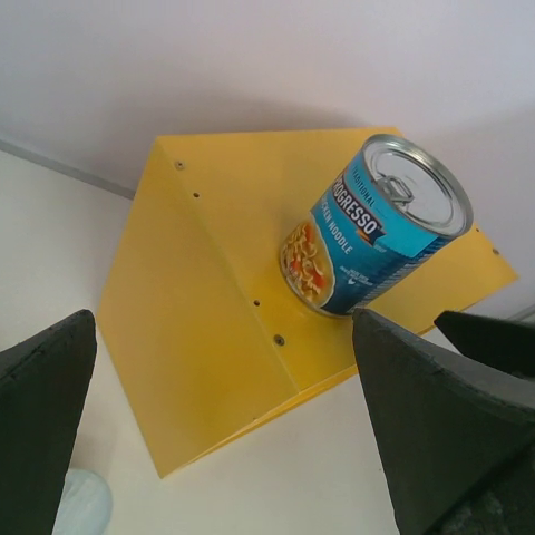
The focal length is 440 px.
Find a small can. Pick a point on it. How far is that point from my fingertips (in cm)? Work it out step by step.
Where the fingertips would meet: pixel (223, 322), depth ≈ 14.9 cm
Small can: pixel (396, 206), depth ≈ 25.2 cm
Forward = object depth - fingertip depth = 25.2 - 14.9 = 10.3 cm
Right of the fingertips ≈ 9.9 cm
Down from the fingertips ≈ -5.4 cm
Distance = √(forward² + right² + down²) = √(10.3² + 9.9² + (-5.4)²) = 15.3 cm
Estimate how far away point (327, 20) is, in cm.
53.8
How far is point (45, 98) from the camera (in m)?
0.68
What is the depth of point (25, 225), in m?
0.67
